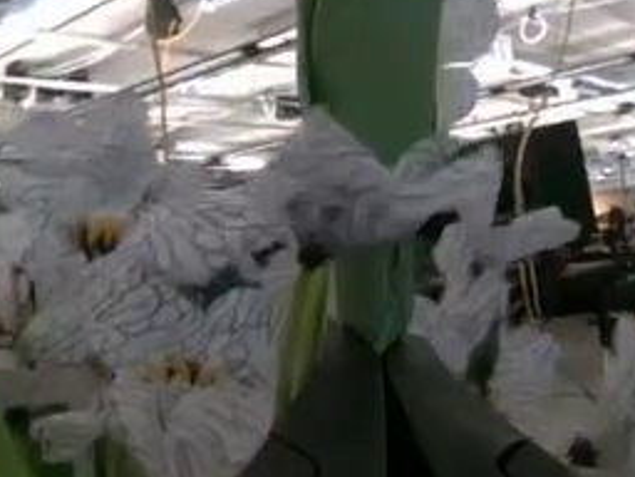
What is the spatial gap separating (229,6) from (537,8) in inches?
63.88

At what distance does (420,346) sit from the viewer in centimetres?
10.0

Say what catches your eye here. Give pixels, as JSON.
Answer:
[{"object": "green stem", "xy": [363, 58]}]

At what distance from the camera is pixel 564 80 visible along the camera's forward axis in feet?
13.735

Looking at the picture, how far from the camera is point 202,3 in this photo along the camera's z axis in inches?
164.60

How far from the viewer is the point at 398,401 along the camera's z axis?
3.32 inches

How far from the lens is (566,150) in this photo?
313.7 centimetres

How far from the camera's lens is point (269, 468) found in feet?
0.225

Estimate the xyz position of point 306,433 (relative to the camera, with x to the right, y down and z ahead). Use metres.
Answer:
(-0.001, 0.018, 0.075)

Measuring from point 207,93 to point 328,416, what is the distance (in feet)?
14.834

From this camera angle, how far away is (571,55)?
4.175 meters

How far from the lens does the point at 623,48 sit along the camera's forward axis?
416.2 cm

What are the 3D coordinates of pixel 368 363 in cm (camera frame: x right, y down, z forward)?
(0.6, 1.5, 9.3)
